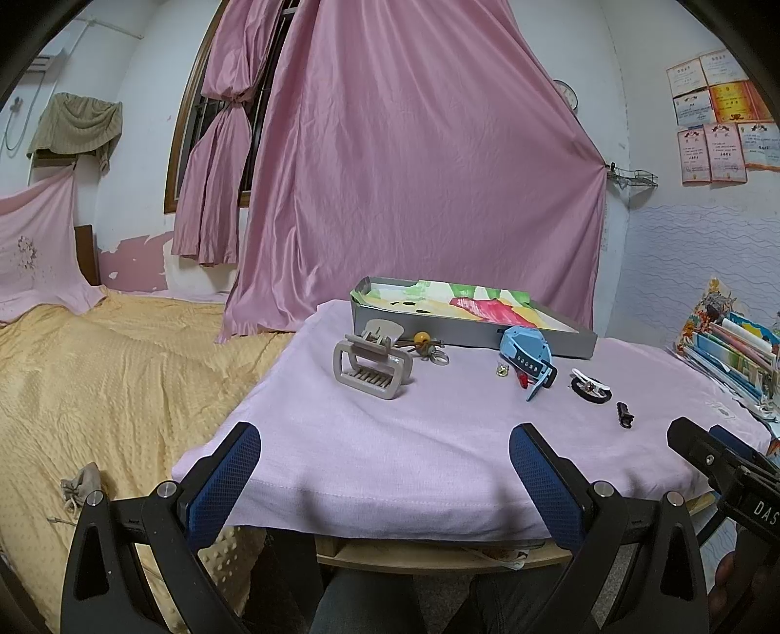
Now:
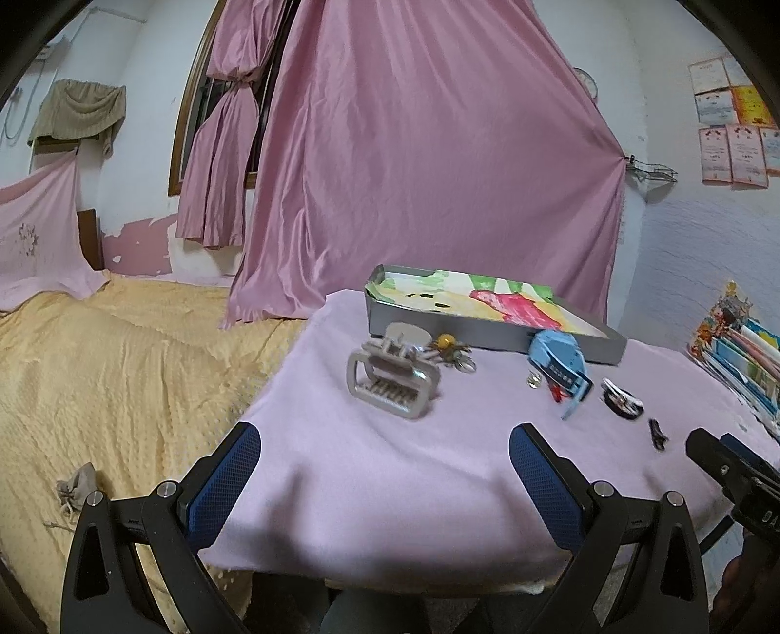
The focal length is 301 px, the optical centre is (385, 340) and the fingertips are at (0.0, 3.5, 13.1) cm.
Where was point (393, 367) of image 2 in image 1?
[371, 354]
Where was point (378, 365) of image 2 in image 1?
[359, 353]
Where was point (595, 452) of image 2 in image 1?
[560, 430]
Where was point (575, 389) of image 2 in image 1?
[540, 376]
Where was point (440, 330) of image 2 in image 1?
[417, 328]
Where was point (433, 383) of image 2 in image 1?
[405, 368]
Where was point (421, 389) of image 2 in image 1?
[395, 373]
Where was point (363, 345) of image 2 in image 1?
[347, 336]
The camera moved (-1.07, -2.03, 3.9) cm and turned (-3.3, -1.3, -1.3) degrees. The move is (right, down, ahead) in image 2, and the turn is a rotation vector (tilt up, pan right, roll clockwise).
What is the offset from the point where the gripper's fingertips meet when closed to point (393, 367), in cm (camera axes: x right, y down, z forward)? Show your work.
Same point in image 1: (371, 354)
Lens distortion: small
Corrected for the turn = (371, 354) rotated by (3.3, 1.3, 1.3) degrees = (378, 336)
Disparity in y = 336 - 367 = -31 px
Pixels from centre = 336 - 340 = -4 px
Depth = (focal length * move down - pixels from centre * move ahead) / disparity = (301 * (-2.03) - (-4) * 3.9) / (-31) = (-611.03 - (-15.6)) / (-31) = -595.43 / (-31) = 19.2 cm
Right of the camera = (x - centre x) * depth / focal length = (393 - 385) * 19.2 / 301 = 0.5 cm
Down from the camera = (y - centre y) * depth / focal length = (367 - 340) * 19.2 / 301 = 1.7 cm
From the fingertips = (right, down, depth) - fingertips = (0.5, 1.7, 19.2) - (0.0, 3.5, 13.1) = (0.5, -1.8, 6.1) cm
Is that point where the fingertips would close? no
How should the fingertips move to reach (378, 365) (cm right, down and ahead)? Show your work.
Same point in image 1: (359, 353)
Lens distortion: small
Corrected for the turn = (359, 353) rotated by (3.3, 1.3, 1.3) degrees = (366, 335)
Disparity in y = 335 - 365 = -30 px
Pixels from centre = 335 - 340 = -5 px
Depth = (focal length * move down - pixels from centre * move ahead) / disparity = (301 * (-2.03) - (-5) * 3.9) / (-30) = (-611.03 - (-19.5)) / (-30) = -591.53 / (-30) = 19.7 cm
Right of the camera = (x - centre x) * depth / focal length = (378 - 385) * 19.7 / 301 = -0.5 cm
Down from the camera = (y - centre y) * depth / focal length = (365 - 340) * 19.7 / 301 = 1.6 cm
From the fingertips = (right, down, depth) - fingertips = (-0.5, 1.6, 19.7) - (0.0, 3.5, 13.1) = (-0.5, -1.9, 6.6) cm
Is that point where the fingertips would close? no
